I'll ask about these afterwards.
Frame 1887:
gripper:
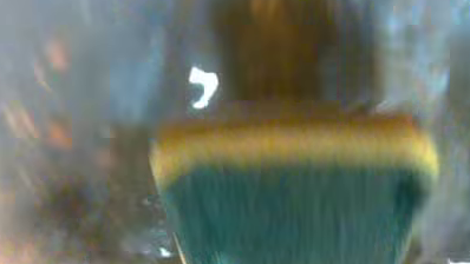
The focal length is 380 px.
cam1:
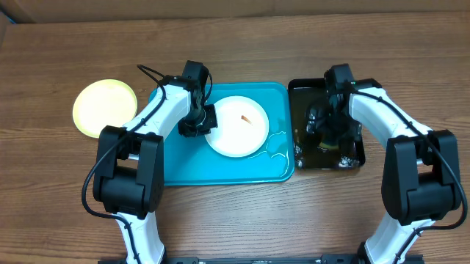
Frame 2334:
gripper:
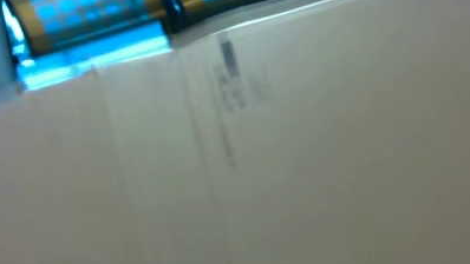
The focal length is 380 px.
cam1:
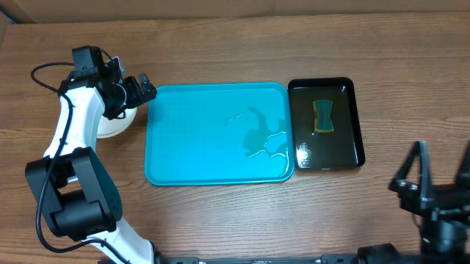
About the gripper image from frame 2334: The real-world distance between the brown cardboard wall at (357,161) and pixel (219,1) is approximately 179.5 cm.
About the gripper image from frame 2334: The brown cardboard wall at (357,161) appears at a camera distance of 65.5 cm.
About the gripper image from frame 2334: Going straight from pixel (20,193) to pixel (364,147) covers 66.0 cm.
